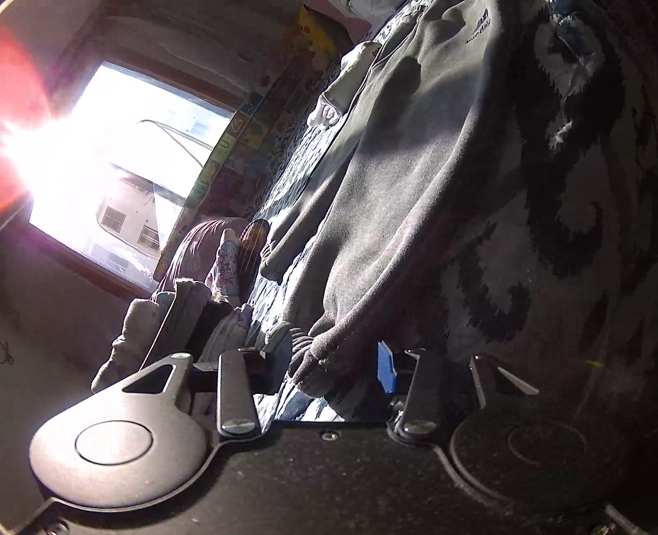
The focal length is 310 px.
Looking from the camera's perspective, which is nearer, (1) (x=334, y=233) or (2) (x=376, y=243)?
(2) (x=376, y=243)

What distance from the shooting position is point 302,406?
7.47 inches

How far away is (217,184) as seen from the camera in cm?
181.3

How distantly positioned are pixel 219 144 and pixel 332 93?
1.467 meters

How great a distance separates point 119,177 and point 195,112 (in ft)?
2.244

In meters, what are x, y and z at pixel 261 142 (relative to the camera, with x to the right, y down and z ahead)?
(-0.448, -0.799, 1.851)

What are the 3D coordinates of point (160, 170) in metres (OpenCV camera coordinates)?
(-1.118, -0.619, 1.721)

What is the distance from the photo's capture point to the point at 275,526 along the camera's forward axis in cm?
3.5

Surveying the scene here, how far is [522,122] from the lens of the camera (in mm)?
132

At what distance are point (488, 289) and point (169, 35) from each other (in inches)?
92.96

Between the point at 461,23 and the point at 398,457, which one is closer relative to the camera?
the point at 398,457

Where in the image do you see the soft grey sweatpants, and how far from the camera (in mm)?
(394,196), 204 mm

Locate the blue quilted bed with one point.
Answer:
(288, 173)

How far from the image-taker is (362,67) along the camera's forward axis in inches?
20.74

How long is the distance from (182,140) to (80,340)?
5.382 ft

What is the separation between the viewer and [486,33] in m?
0.172

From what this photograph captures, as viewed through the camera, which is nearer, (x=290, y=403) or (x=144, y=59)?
(x=290, y=403)

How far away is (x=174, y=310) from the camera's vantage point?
0.411 meters

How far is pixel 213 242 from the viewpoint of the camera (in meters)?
1.349
